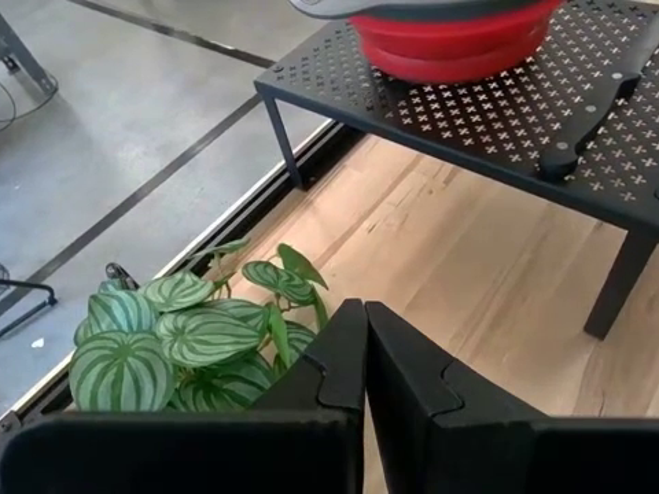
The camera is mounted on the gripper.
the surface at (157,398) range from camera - 0.7 ft
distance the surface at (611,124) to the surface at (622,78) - 0.1 ft
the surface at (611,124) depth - 0.9 ft
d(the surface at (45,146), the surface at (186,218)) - 3.8 ft
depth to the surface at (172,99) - 7.7 ft
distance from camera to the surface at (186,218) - 5.7 ft
